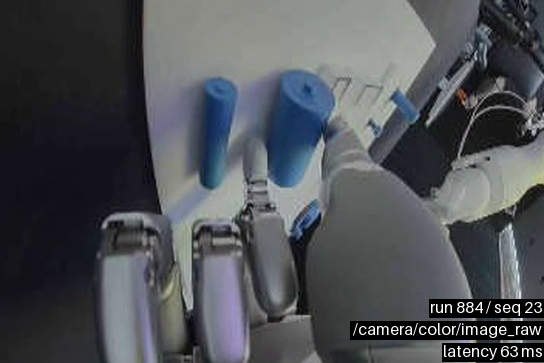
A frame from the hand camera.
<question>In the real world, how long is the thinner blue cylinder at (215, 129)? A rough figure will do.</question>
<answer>I'd say 49 millimetres.</answer>
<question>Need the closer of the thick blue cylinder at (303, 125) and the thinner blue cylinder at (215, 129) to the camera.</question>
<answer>Looks like the thinner blue cylinder.</answer>
